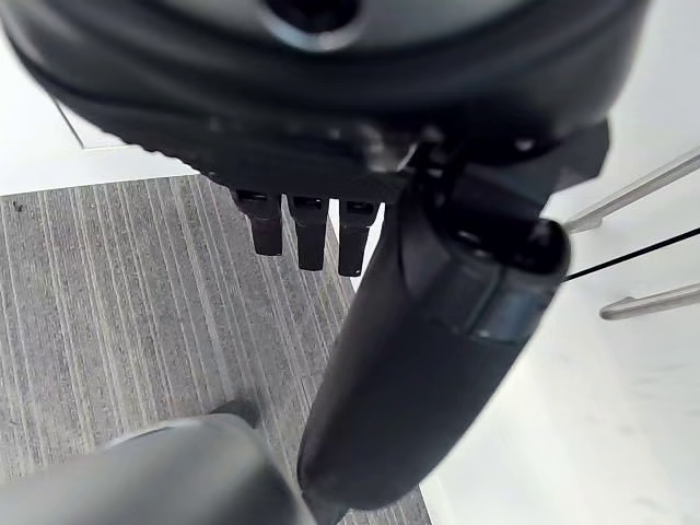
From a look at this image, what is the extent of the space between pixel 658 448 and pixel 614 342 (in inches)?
2.69

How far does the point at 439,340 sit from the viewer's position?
59 millimetres

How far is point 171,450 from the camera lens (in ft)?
0.31

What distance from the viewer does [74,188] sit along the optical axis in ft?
1.87

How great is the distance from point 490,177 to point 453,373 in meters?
0.04

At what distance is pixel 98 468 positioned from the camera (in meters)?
0.09

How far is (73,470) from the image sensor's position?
9.0cm

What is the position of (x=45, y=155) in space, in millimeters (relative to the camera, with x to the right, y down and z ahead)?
(-477, -178, 491)

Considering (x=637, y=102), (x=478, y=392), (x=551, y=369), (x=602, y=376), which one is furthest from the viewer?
(x=551, y=369)

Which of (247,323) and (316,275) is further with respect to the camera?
(316,275)

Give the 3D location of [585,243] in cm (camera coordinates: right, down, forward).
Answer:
(13.7, -2.0, 20.7)

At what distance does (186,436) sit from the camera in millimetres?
106

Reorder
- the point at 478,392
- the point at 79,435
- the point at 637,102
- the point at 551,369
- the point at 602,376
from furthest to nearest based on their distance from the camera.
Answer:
the point at 79,435 > the point at 551,369 > the point at 602,376 > the point at 637,102 > the point at 478,392

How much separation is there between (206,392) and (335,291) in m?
0.28

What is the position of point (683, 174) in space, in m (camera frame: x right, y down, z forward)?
(0.148, -0.047, 0.153)

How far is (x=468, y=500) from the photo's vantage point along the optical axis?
0.50 meters

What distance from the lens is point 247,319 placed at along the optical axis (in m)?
0.60

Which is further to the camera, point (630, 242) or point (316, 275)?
point (316, 275)

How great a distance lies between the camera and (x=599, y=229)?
0.20m

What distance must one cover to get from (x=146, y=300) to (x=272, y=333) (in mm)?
214

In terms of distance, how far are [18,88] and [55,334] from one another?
1.131ft

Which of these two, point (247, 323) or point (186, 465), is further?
point (247, 323)

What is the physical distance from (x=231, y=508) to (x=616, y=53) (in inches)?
4.78
